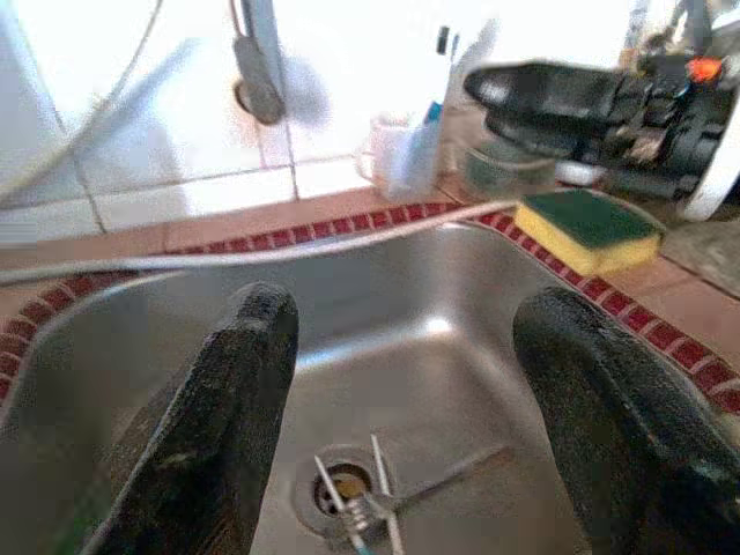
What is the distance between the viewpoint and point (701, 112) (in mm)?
195

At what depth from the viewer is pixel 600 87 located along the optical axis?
21.2 cm

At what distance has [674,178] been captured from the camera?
0.680 feet

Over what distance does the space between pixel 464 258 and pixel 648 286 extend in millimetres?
169

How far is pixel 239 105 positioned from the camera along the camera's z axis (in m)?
0.430

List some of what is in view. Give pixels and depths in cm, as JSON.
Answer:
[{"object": "green-and-yellow sponge", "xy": [590, 227], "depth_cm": 37.0}, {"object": "drain", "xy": [342, 487], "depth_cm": 39.2}]

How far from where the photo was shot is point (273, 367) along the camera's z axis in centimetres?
8.3

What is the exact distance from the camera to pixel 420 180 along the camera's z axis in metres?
0.463

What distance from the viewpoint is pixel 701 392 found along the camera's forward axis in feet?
0.887

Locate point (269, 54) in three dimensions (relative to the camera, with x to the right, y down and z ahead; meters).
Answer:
(-0.093, -0.197, 0.418)

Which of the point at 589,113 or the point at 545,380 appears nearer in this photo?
the point at 545,380

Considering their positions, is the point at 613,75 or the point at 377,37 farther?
the point at 377,37

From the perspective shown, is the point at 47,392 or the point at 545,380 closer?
the point at 545,380

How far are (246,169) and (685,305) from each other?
39.2cm

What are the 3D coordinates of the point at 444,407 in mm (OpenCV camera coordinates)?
(70, 132, 453)

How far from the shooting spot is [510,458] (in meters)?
0.402

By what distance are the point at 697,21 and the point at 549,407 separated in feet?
2.046

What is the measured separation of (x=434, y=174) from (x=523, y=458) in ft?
0.909
